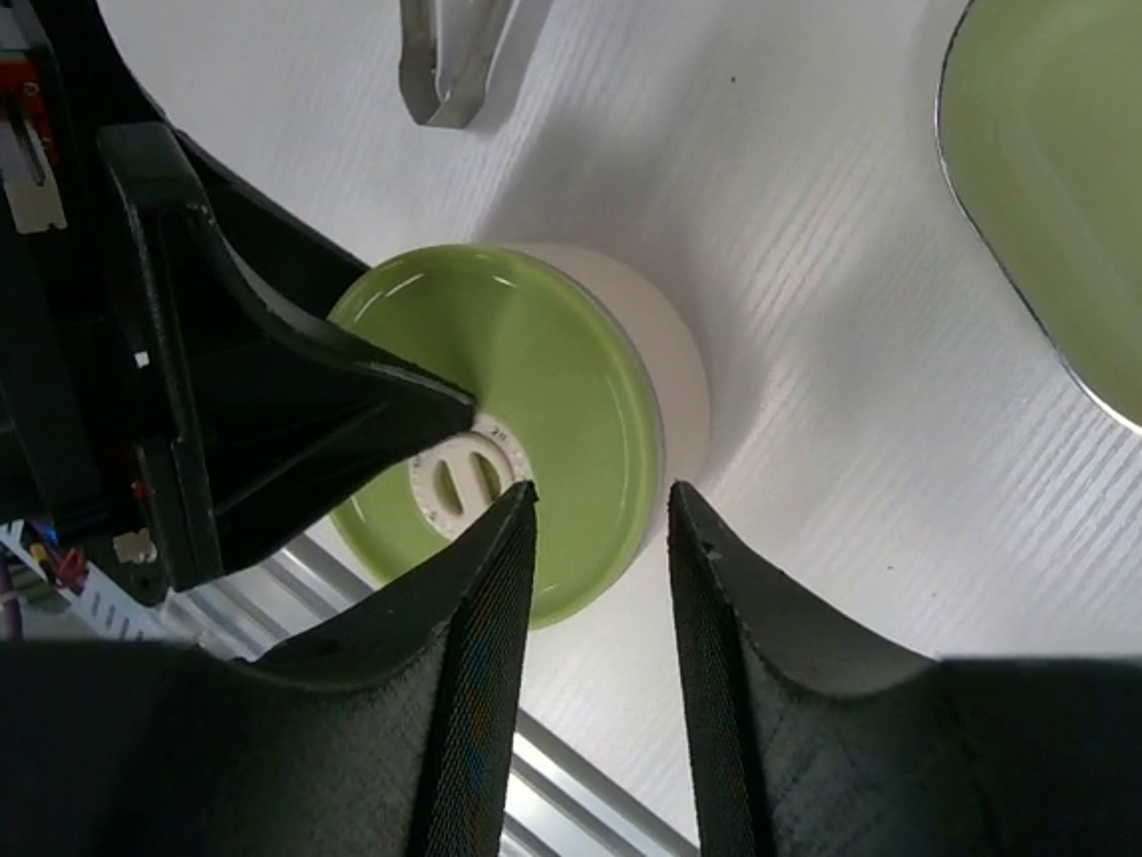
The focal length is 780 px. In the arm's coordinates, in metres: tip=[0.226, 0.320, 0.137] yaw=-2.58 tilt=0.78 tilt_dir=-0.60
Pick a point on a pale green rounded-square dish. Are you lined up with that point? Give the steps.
Pale green rounded-square dish: pixel (1095, 124)
Where the gripper would land if lowered straight down: (739, 388)
Error right in the picture ≈ 0.097 m
Error up in the picture ≈ 0.081 m
Picture right, in the arm's axes = (cos(yaw), sin(yaw)) = (cos(-2.58), sin(-2.58)) = (-0.846, -0.533)
Picture up, in the arm's axes = (-sin(yaw), cos(yaw)) = (0.533, -0.846)
Move = error right × picture right + error up × picture up = 0.097 × (-0.846, -0.533) + 0.081 × (0.533, -0.846) = (-0.039, -0.120) m
Goal = tip + move = (0.226, 0.320) + (-0.039, -0.120) = (0.187, 0.200) m
Length of the move = √((-0.039)² + (-0.120)²) = 0.126 m
Lined up (within 0.02 m)? 0.126 ≥ 0.02, so no
